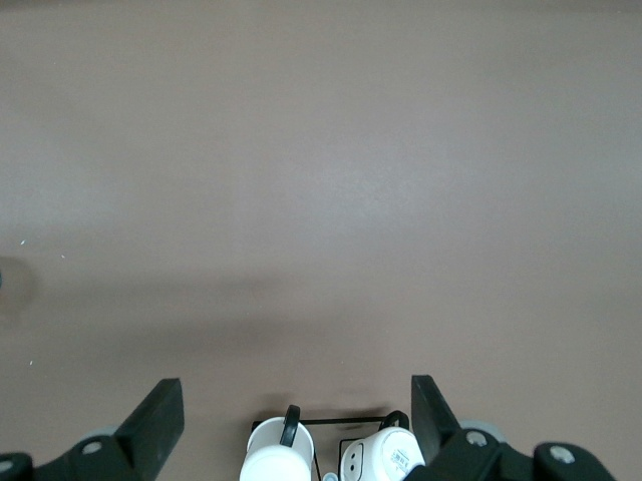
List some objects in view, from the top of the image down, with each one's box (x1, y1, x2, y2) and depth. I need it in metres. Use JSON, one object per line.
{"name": "white mug", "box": [240, 406, 314, 481], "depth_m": 0.464}
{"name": "white mug", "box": [340, 412, 425, 481], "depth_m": 0.476}

